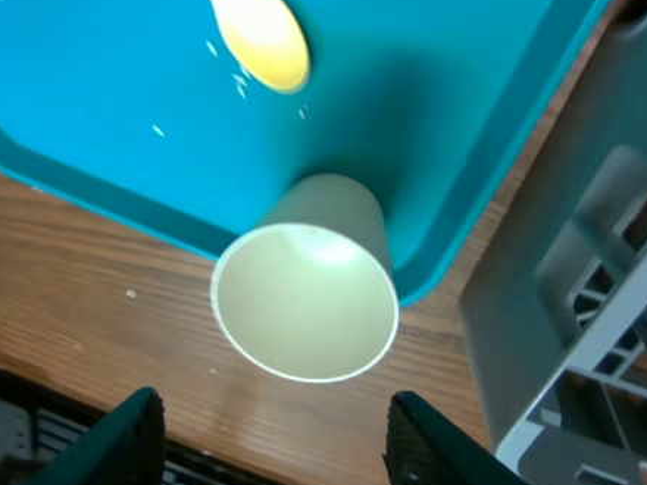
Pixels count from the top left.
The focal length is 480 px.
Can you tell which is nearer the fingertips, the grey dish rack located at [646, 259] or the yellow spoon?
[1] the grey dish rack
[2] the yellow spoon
1
